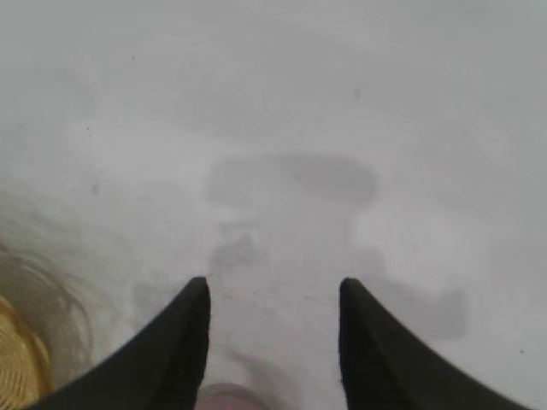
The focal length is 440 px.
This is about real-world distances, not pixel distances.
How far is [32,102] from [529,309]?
27.1 cm

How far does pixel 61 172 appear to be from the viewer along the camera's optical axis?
229mm

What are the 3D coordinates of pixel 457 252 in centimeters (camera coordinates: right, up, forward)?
(8.8, -2.8, 21.4)

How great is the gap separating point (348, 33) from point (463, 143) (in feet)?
0.265

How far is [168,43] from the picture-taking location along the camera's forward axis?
9.15 inches

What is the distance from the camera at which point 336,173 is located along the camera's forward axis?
0.221 metres

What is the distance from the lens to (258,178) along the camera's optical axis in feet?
0.730

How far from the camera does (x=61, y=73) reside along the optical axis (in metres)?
0.234

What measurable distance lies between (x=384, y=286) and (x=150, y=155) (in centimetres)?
13.5

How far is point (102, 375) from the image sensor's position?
75mm

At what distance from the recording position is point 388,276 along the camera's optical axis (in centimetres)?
21.5

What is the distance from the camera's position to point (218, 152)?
0.225 metres

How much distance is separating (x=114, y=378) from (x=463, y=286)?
0.182 m

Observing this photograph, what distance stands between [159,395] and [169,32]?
20.3cm

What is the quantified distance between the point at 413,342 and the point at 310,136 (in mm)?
148

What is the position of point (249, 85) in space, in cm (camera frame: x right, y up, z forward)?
(-1.4, 5.7, 22.8)

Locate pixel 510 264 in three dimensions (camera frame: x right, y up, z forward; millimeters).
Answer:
(112, -33, 212)

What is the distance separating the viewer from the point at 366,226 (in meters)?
0.217
